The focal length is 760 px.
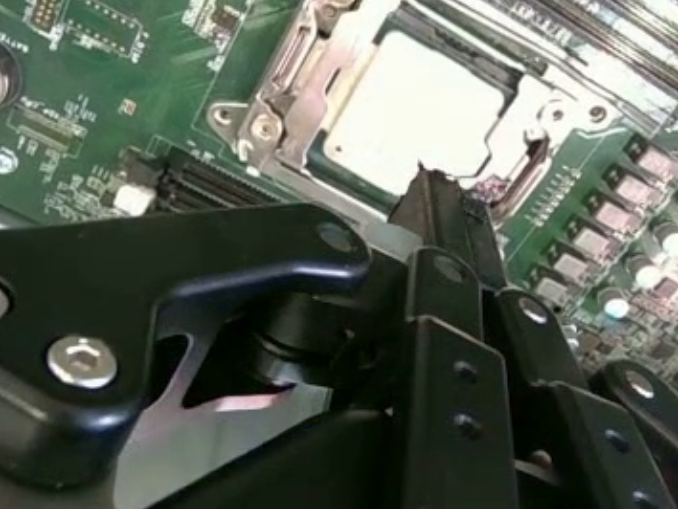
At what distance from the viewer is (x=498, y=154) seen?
218mm

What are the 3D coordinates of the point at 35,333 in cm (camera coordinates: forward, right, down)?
(7.4, -2.9, 0.8)

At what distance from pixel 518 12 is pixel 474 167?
0.147 feet

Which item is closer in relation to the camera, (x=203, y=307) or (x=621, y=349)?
(x=203, y=307)

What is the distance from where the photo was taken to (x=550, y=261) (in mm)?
239

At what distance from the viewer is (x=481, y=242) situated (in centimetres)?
14.2

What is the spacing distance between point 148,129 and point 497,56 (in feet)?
0.341

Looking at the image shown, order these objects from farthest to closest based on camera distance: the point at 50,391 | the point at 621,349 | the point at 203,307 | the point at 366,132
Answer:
the point at 621,349
the point at 366,132
the point at 203,307
the point at 50,391

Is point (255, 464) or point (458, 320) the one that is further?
point (458, 320)

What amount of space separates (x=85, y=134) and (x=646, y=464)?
193 mm

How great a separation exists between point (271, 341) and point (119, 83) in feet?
0.463

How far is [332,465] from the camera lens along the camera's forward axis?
3.09 inches

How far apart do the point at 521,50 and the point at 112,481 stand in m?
0.170

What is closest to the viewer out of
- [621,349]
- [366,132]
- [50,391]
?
[50,391]

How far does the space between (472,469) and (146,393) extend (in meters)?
0.033

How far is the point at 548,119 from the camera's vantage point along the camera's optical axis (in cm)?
21.3

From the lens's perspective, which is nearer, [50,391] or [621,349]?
[50,391]

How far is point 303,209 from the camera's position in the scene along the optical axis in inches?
4.55

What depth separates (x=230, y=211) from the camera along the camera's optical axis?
107 millimetres

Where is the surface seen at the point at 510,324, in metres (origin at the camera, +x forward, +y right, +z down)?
(0.116, 0.027, 0.011)

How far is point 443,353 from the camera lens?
93mm

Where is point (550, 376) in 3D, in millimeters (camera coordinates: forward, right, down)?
(106, 30, 17)

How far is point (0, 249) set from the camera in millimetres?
82
